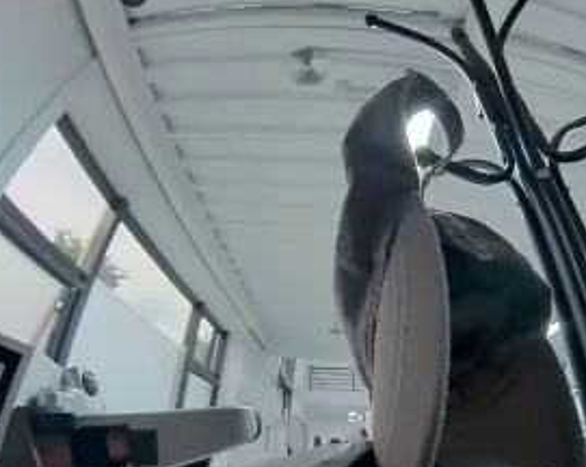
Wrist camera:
**Quick one: depth of the coat stand @ (558, 236)?**
About 0.22 m from the camera.

**Could you estimate how far the brim @ (405, 366) is from the camera?**
Roughly 0.08 m.

**Find the distance between the spot at pixel (264, 396) and the camera.**
4.07 m, roughly.

**how far between the coat stand @ (558, 236) and the spot at pixel (331, 217)**
Straight line: 2.55 m.

**What's the distance to the spot at pixel (310, 241) from the camera position?**
Estimated at 3.09 m.

**Measure how far the brim @ (405, 366) and the spot at pixel (182, 85) are from each other.**
2.26 m or so.

**What is the distance between the camera and the spot at pixel (148, 381)?**
I'd say 2.93 m.

